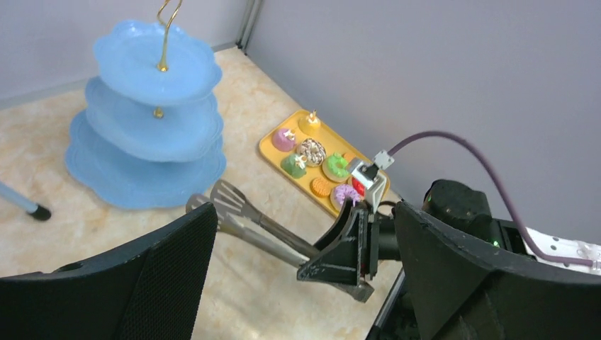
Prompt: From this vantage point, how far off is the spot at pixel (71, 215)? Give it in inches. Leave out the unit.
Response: 17.8

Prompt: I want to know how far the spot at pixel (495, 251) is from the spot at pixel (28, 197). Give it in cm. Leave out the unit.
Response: 58.0

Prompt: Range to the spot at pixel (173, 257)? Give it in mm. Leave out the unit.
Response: 100

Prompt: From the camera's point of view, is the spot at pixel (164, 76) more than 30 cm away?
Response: Yes

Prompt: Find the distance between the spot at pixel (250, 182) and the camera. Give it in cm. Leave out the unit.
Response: 62.6

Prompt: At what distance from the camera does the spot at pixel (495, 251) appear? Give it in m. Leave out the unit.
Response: 0.087

